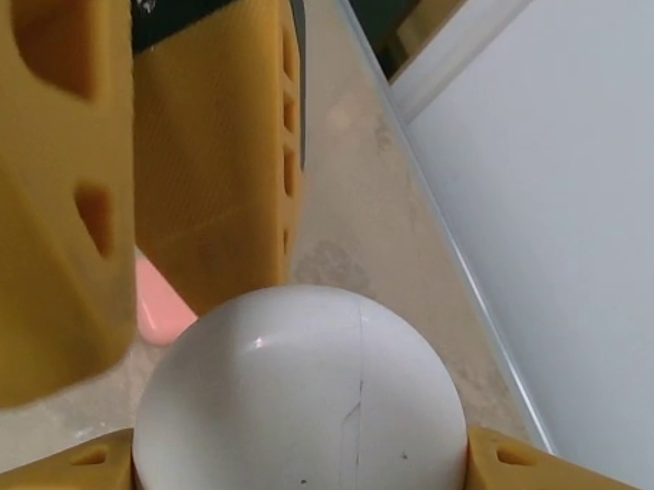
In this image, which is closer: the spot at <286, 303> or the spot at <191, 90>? The nearer one is the spot at <286, 303>.
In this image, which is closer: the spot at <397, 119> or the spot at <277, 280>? The nearer one is the spot at <277, 280>.
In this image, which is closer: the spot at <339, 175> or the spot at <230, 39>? The nearer one is the spot at <230, 39>.
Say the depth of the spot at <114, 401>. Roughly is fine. About 32 cm.
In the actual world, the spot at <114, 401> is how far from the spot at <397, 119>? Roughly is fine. Around 44 cm, point to point.
